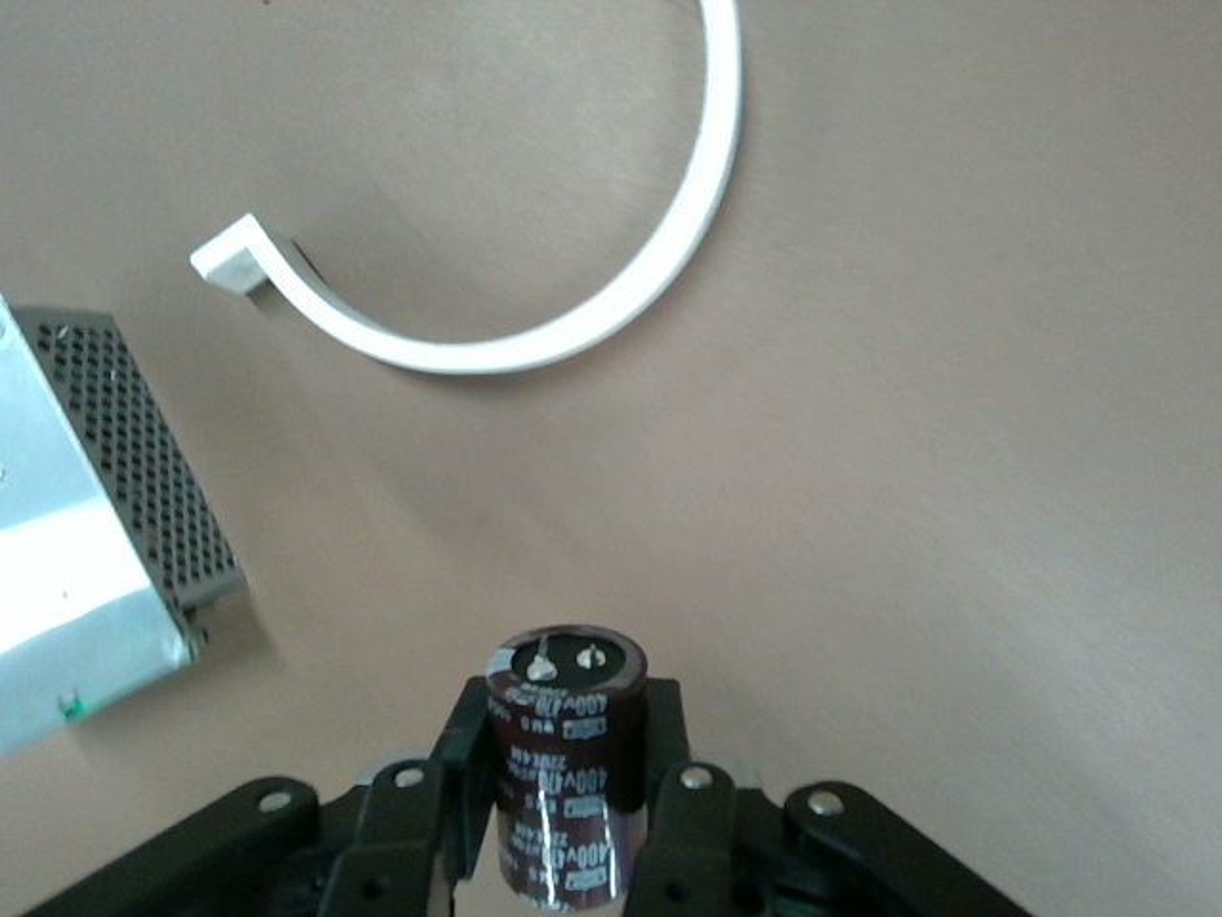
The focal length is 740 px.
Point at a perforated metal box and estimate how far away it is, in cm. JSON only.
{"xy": [117, 553], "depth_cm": 23.0}
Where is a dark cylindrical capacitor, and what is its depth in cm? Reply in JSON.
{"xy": [566, 705], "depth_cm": 12.8}
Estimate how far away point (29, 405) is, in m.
0.229
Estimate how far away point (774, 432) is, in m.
0.231
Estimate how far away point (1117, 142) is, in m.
0.207
